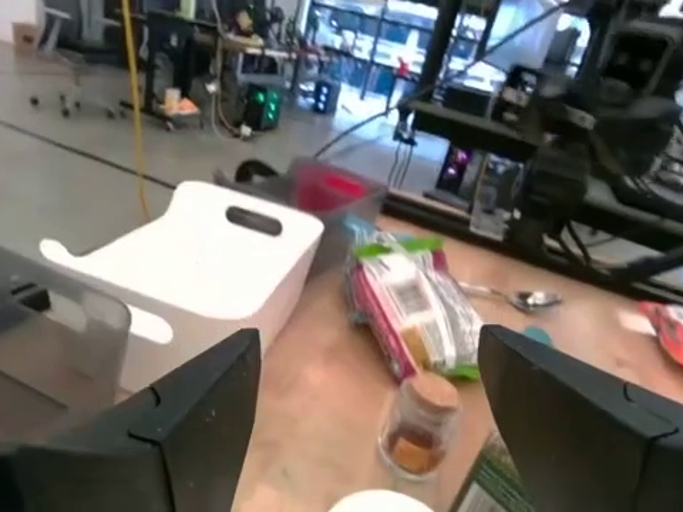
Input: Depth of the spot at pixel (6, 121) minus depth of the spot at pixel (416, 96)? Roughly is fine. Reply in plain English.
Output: My estimate is 226 cm.
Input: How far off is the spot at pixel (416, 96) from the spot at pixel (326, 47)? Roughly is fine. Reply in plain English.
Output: roughly 437 cm
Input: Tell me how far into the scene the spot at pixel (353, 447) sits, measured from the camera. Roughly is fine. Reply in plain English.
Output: Maybe 29 cm.
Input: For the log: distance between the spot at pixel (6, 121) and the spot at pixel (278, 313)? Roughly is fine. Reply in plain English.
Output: They're about 411 cm apart.
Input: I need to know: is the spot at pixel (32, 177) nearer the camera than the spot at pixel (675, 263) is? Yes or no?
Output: no
